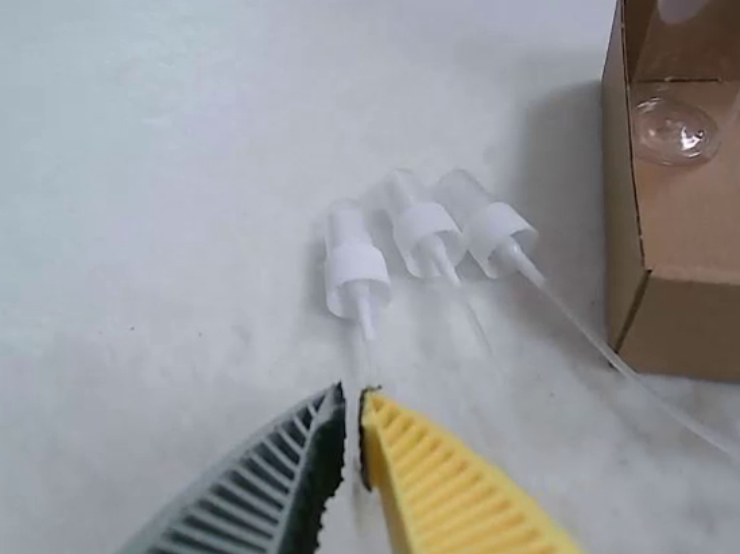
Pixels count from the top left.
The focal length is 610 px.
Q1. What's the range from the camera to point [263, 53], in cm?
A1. Approx. 32cm.

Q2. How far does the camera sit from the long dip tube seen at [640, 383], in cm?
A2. Approx. 19cm.

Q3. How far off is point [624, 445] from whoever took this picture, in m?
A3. Approx. 0.18m.

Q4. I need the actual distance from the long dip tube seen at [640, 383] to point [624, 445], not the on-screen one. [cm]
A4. Approx. 2cm.

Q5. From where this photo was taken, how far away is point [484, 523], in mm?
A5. Approx. 91mm.

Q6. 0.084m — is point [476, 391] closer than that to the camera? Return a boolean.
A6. False

